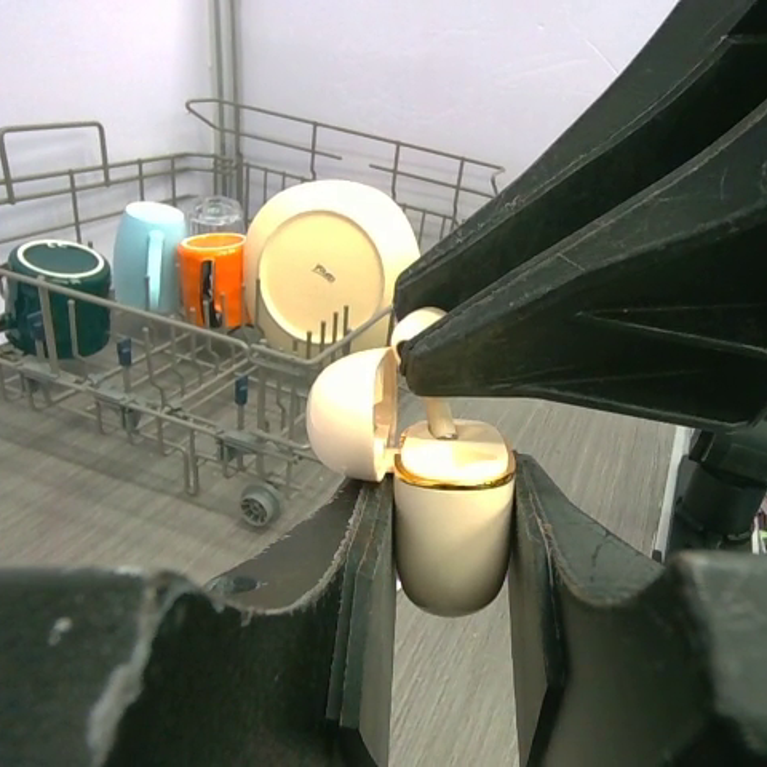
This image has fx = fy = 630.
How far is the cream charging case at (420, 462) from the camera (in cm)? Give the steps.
Actual size ≈ 4.9 cm
Edge pixels: (350, 355), (501, 587)
Size in pixels = √((501 - 350)² + (587 - 355)²) = 277 px
Depth = focal length × actual size / size in pixels = 630 × 4.9 / 277 = 11.1 cm
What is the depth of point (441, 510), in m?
0.10
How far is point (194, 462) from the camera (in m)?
0.51
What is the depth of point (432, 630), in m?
0.43
